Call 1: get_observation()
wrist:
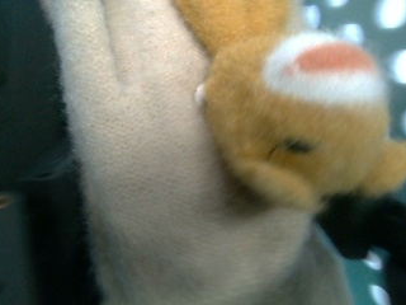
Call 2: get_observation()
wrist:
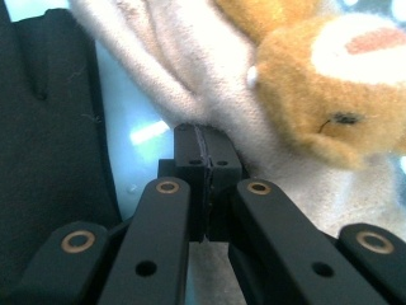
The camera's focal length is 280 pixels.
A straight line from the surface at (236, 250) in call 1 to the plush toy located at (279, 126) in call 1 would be 3 cm long.
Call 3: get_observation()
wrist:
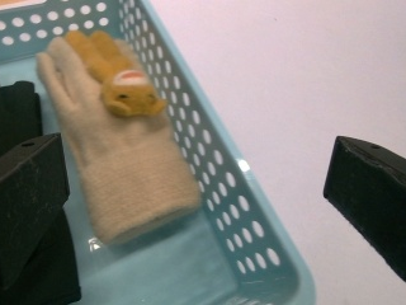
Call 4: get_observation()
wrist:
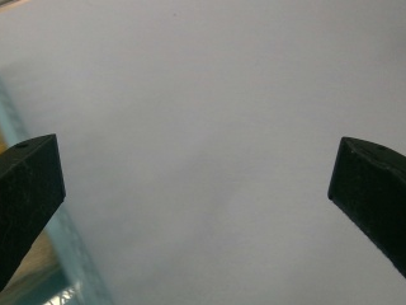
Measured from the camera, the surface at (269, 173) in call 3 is 24 cm away.
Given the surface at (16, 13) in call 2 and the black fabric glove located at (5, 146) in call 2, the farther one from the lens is the surface at (16, 13) in call 2.
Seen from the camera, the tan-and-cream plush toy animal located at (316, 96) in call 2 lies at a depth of 6 cm.
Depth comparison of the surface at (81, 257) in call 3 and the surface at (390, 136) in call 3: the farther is the surface at (390, 136) in call 3.
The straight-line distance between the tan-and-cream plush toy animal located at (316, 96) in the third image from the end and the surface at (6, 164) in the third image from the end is 9 cm.
